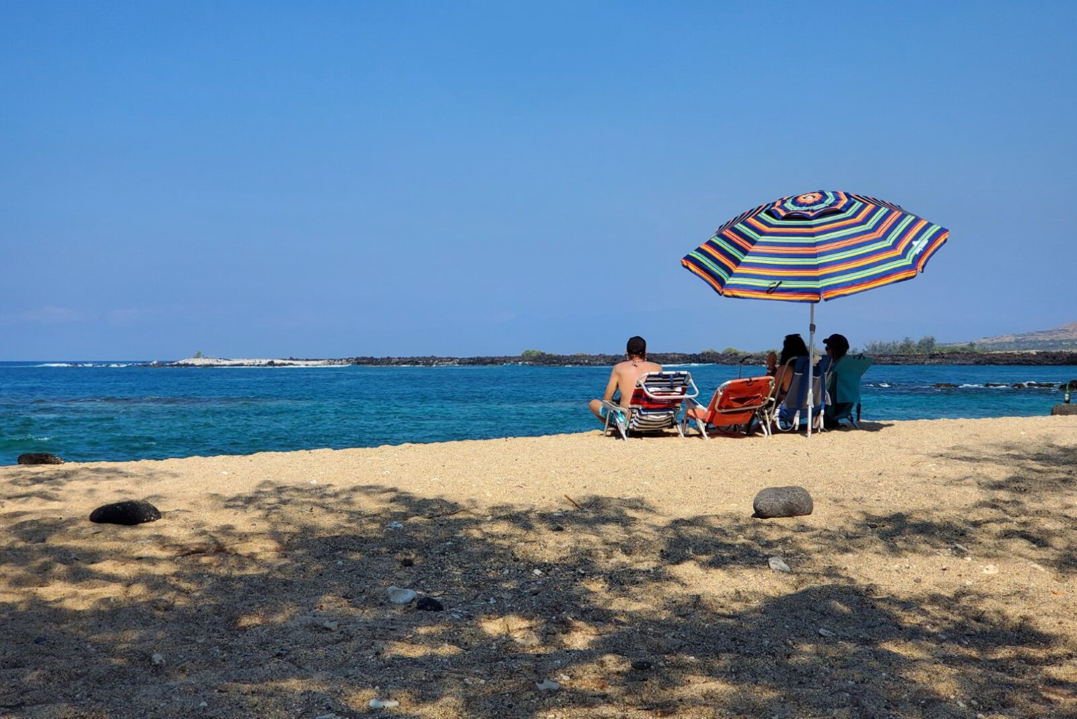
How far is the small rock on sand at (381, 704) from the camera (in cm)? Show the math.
Edges: (368, 704), (399, 704)
Physical size ≈ 12.1 cm
Size in the image = 399 - 368 = 31 px
Focal length ≈ 770 px
Depth = focal length × physical size / size in the image = 770 × 12.1 / 31 = 300.5 cm
